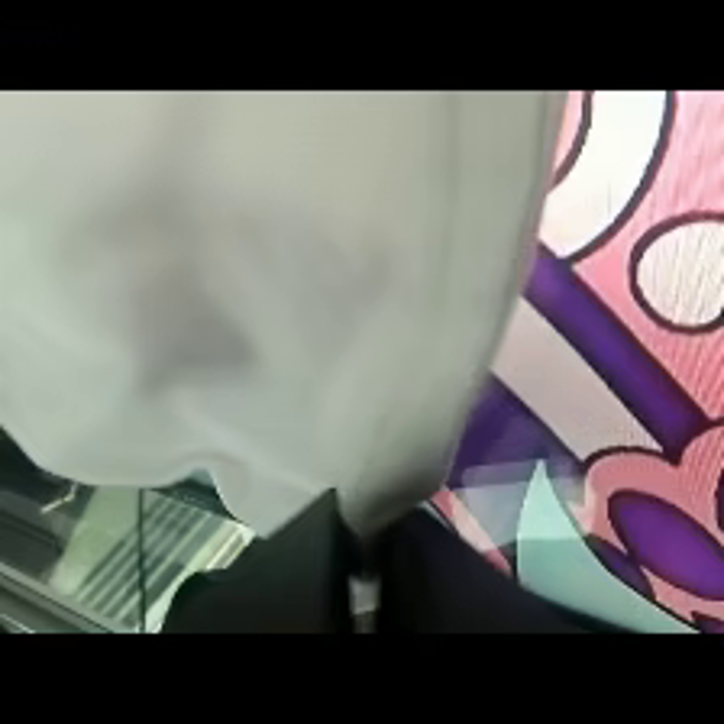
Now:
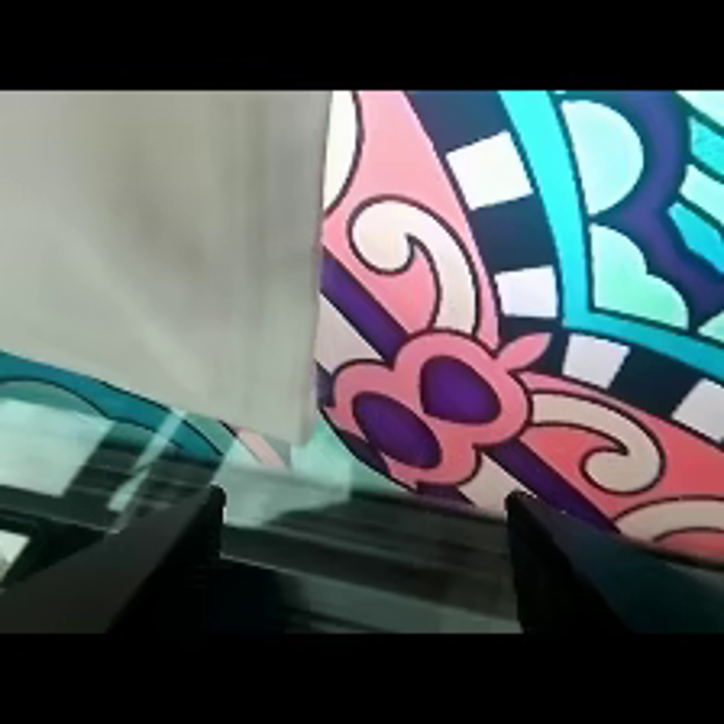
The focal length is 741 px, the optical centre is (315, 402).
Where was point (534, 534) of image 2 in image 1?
on the gripper
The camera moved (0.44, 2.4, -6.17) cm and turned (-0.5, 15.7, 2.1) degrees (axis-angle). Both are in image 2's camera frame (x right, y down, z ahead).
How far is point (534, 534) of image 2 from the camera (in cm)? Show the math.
Match in image 1: it moves with the camera, so can't triangulate
Estimated depth ≈ 15.5 cm
